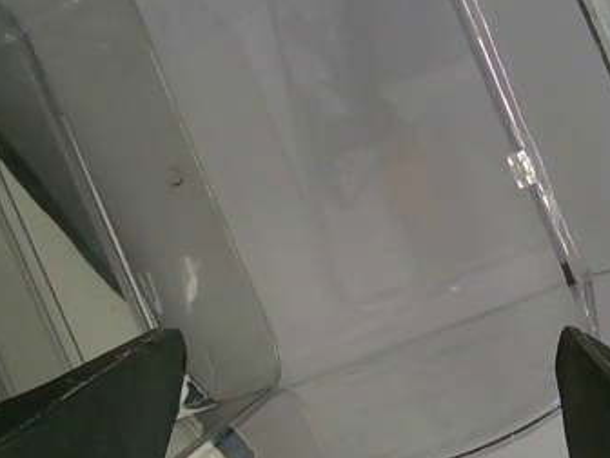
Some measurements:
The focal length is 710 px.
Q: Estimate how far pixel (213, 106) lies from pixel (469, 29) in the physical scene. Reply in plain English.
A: About 134 mm apart.
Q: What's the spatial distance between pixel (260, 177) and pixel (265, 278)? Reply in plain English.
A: My estimate is 52 mm.
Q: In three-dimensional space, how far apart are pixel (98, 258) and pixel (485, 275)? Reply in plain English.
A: Just about 213 mm.
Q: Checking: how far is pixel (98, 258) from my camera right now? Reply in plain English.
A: I'd say 406 mm.
